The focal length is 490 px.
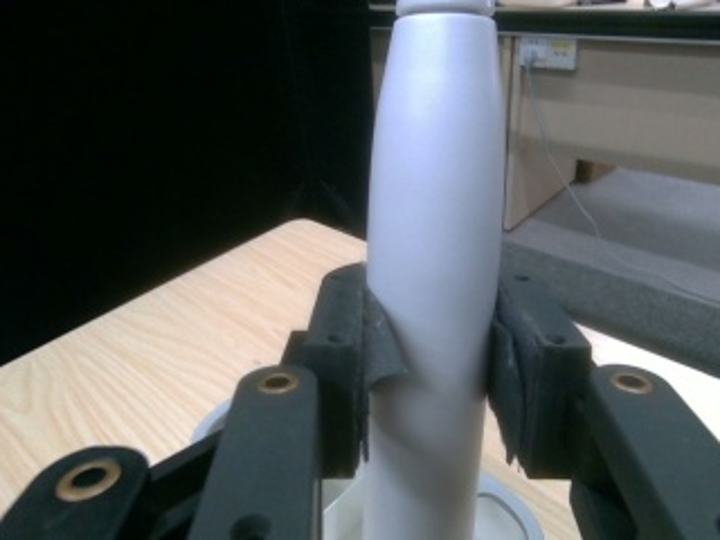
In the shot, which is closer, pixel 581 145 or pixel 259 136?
pixel 259 136

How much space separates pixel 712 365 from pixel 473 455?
1.454m

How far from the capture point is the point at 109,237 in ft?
3.109

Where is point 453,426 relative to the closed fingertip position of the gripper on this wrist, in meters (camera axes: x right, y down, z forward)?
(0.004, 0.022, -0.023)

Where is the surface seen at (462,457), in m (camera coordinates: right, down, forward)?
(0.019, 0.036, 0.092)

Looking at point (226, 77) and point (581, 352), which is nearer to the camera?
point (581, 352)

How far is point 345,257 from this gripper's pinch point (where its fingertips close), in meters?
0.442

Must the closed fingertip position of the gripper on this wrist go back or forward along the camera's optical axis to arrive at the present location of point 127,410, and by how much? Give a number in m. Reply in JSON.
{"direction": "forward", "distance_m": 0.282}

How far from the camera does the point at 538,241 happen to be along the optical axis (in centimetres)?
176.7

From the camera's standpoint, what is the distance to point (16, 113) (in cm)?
79.1

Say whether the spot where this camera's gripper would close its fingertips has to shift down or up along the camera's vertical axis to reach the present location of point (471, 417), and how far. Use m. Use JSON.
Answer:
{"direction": "down", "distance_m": 0.021}

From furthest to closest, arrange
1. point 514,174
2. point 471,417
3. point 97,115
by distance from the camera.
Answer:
point 514,174 > point 97,115 > point 471,417

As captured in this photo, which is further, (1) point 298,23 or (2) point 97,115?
(1) point 298,23

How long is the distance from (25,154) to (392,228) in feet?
3.052

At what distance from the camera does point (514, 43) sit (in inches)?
56.26

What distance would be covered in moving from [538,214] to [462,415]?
198.7 centimetres

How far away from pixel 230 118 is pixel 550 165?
4.235ft

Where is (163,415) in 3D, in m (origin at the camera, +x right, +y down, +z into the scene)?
(-0.153, 0.113, 0.385)

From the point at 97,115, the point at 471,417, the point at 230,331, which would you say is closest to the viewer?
the point at 471,417

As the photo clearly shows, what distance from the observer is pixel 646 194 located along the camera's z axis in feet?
6.538

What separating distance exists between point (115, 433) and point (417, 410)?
36.0cm

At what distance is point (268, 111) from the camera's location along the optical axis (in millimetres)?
1111

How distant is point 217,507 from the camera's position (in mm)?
49

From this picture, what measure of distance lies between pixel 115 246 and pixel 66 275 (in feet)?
0.326

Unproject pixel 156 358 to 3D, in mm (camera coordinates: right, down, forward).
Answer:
(-180, 79, 441)

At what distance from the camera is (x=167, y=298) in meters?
0.519

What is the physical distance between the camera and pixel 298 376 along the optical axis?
70mm
